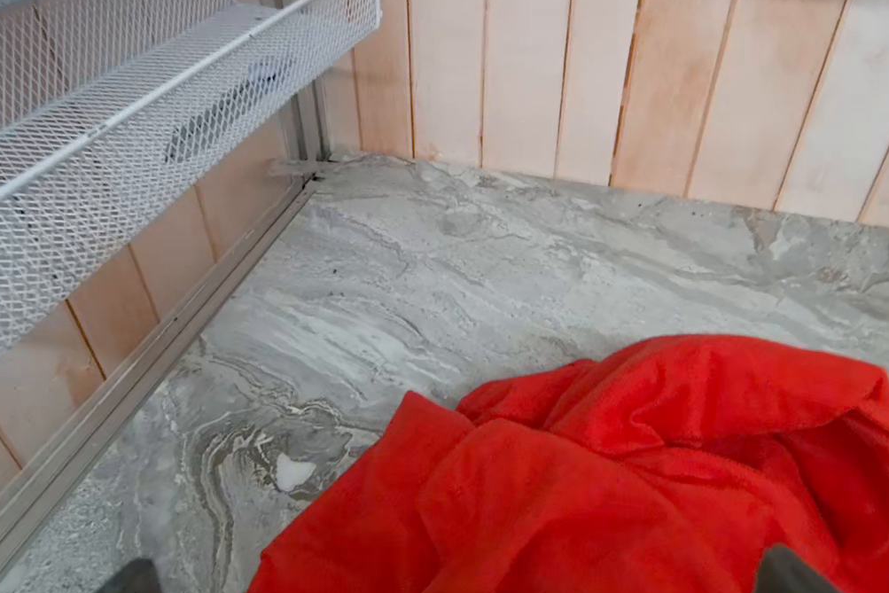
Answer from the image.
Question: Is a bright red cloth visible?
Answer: Yes

